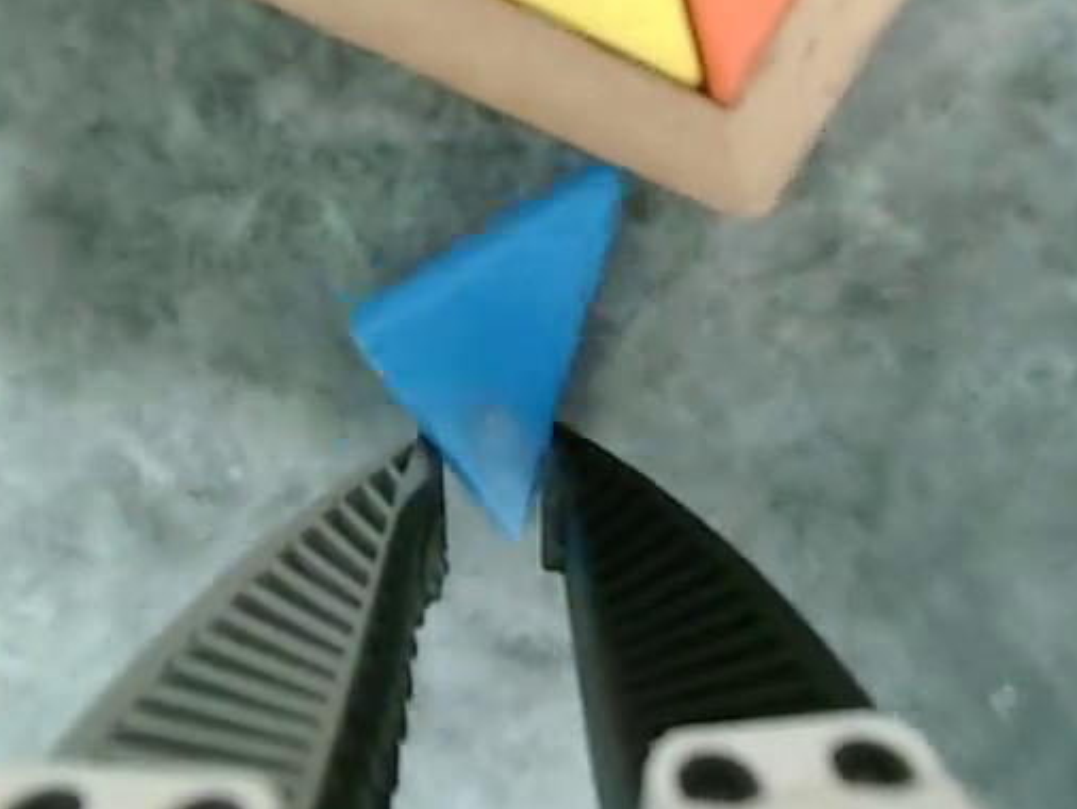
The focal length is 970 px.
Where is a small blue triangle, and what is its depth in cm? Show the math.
Location: (490, 337)
Edge pixels: (368, 296), (575, 357)
Span in pixels = √((575 − 368)² + (357 − 296)²) = 216 px
True span ≈ 2.4 cm
Distance = focal length × true span ÷ span in pixels = 970 × 2.4 ÷ 216 = 10.8 cm
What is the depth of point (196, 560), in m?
0.14
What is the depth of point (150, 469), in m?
0.13
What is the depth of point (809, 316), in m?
0.12
